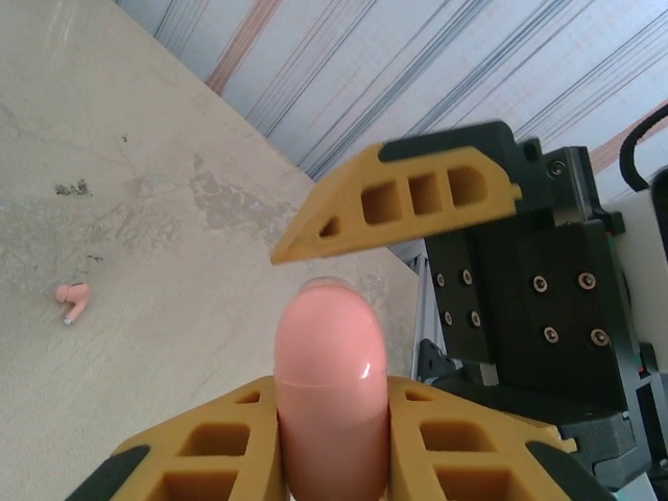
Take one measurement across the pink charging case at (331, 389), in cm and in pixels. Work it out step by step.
Real size ≈ 1.9 cm
Edge pixels: (275, 392), (386, 387)
Size in the image = √((386 - 275)² + (392 - 387)²) = 111 px
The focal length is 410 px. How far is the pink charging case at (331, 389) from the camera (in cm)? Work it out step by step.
Depth = focal length × real size / size in the image = 410 × 1.9 / 111 = 7.0 cm
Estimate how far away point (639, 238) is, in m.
0.134
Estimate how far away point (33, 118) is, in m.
0.380
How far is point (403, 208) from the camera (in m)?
0.105
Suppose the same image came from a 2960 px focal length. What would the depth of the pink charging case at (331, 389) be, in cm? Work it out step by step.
Depth = focal length × real size / size in the image = 2960 × 1.9 / 111 = 50.7 cm
